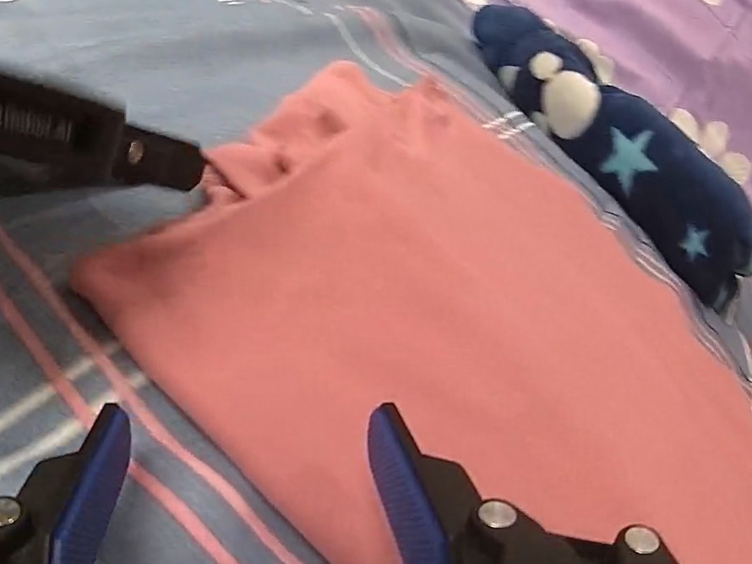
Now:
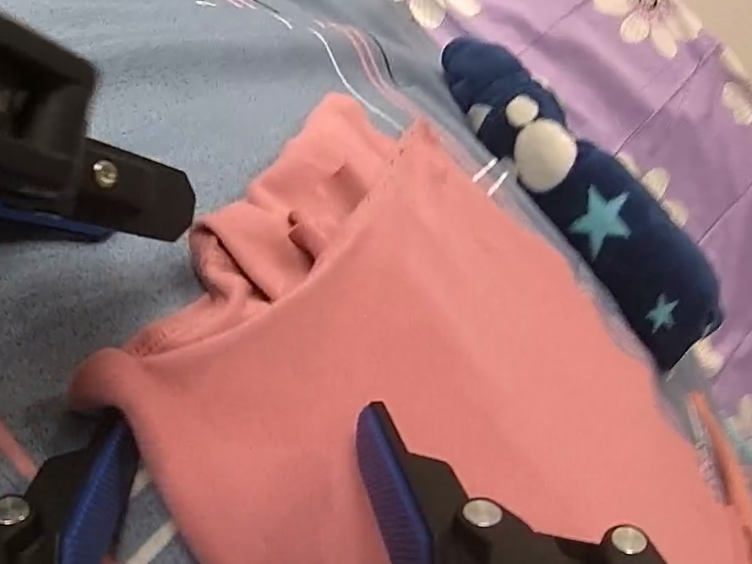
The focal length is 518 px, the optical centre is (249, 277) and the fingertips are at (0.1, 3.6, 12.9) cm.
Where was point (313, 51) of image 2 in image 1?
[325, 30]
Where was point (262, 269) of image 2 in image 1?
[247, 182]
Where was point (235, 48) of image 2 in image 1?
[251, 34]
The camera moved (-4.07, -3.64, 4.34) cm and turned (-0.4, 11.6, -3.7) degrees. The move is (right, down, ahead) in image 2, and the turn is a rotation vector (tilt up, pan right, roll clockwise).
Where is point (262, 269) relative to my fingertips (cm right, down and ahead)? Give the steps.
In image 1: (247, 182)
Lens distortion: small
Corrected for the turn = (247, 182) rotated by (0.4, -11.6, 3.7) degrees = (147, 173)
Shift in x = 147 - 262 = -115 px
Pixels from centre = 147 - 249 = -102 px
Depth = (focal length * move right - pixels from centre * move ahead) / shift = (518 * (-4.07) - (-102) * 4.34) / (-115) = (-2108.26 - (-442.68)) / (-115) = -1665.58 / (-115) = 14.5 cm
Right of the camera = (x - centre x) * depth / focal length = (262 - 249) * 14.5 / 518 = 0.4 cm
Down from the camera = (y - centre y) * depth / focal length = (269 - 277) * 14.5 / 518 = -0.2 cm
Offset = (right, down, depth) - fingertips = (0.4, -0.2, 14.5) - (0.1, 3.6, 12.9) = (0.3, -3.8, 1.6) cm
If I closed now, would that point be between the fingertips? no
